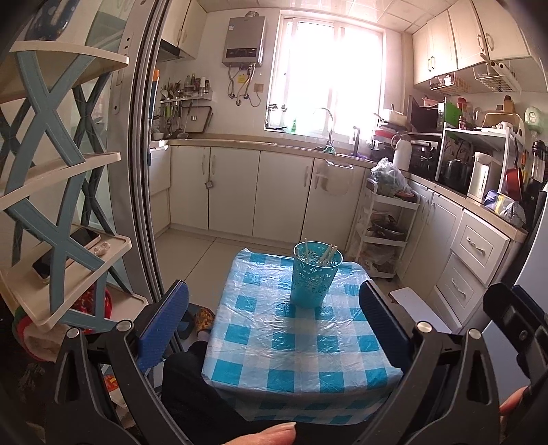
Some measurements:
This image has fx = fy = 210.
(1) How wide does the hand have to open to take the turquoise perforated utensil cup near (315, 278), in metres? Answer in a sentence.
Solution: Measured across, the turquoise perforated utensil cup near (315, 278) comes to 0.112 metres.
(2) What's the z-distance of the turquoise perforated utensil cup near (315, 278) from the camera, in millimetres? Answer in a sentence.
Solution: The turquoise perforated utensil cup near (315, 278) lies at roughly 514 millimetres from the camera.
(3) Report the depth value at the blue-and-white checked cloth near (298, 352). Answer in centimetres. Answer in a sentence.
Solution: The distance between the lens and the blue-and-white checked cloth near (298, 352) is 42.0 centimetres.
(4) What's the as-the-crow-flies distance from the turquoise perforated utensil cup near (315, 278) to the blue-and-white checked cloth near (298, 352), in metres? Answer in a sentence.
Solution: The 3D distance between the turquoise perforated utensil cup near (315, 278) and the blue-and-white checked cloth near (298, 352) comes to 0.193 metres.
